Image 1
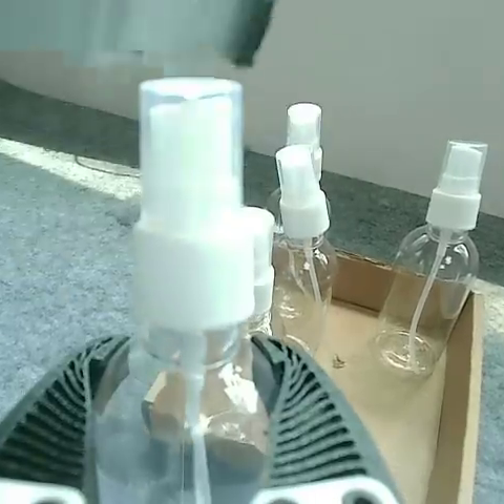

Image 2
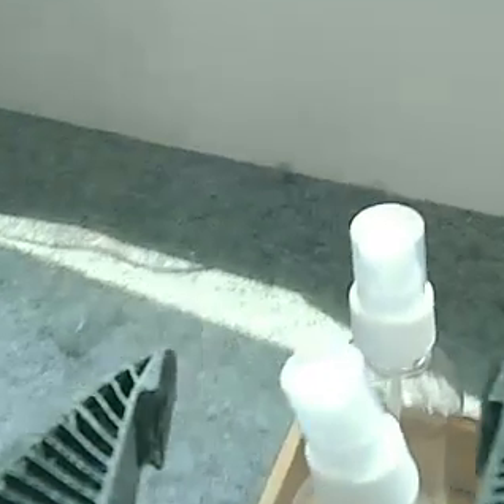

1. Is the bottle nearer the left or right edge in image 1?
Right.
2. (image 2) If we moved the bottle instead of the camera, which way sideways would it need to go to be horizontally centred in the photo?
Left.
